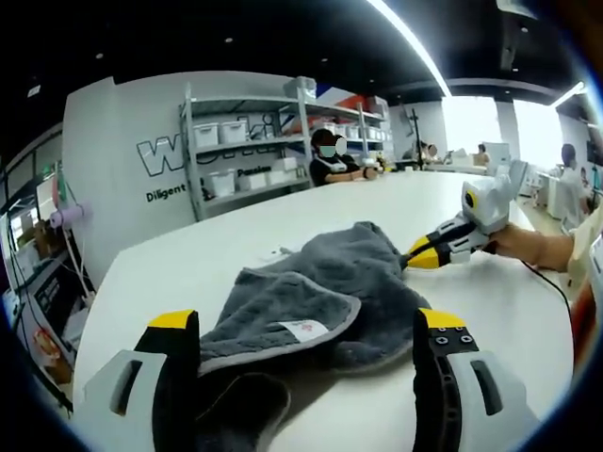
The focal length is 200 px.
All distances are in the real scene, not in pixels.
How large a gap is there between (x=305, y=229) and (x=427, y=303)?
425 mm

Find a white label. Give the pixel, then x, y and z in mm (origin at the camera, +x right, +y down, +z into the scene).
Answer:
[303, 330], at (-1, 82, 143)

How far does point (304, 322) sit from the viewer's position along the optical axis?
0.155 meters

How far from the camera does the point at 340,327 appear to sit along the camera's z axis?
15.2cm

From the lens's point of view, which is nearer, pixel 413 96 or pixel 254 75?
pixel 254 75

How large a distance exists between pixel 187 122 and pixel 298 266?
1.976m

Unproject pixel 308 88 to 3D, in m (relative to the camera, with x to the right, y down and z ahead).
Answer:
(0.058, -2.067, 2.510)

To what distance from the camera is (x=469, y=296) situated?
0.196m

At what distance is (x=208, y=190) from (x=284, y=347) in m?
2.371

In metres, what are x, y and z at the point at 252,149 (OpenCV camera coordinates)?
(-0.775, -1.129, 2.726)

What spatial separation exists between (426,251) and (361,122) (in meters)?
3.807

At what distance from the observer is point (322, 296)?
214 mm

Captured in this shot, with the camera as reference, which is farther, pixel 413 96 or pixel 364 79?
pixel 413 96

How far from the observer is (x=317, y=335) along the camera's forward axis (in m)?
0.139

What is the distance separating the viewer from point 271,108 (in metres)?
2.624

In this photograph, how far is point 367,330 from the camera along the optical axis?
0.164 metres

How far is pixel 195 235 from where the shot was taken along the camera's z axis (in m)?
0.645

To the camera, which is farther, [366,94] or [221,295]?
[366,94]

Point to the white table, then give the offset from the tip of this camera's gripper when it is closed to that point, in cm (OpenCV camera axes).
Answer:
(283, 221), offset (-6.8, -6.4, 52.8)
